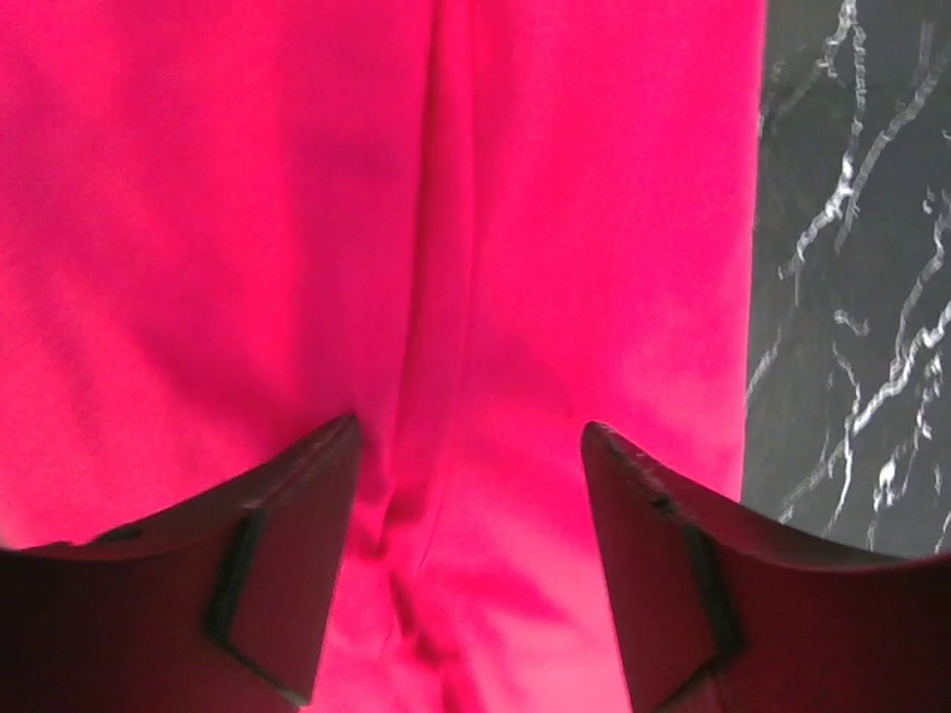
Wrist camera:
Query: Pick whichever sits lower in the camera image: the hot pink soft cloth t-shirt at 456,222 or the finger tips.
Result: the finger tips
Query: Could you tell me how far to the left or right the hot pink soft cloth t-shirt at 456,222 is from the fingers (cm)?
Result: left: 0.3
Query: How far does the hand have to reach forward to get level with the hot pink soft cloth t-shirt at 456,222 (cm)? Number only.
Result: 3.1
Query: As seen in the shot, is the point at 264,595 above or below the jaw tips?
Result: below
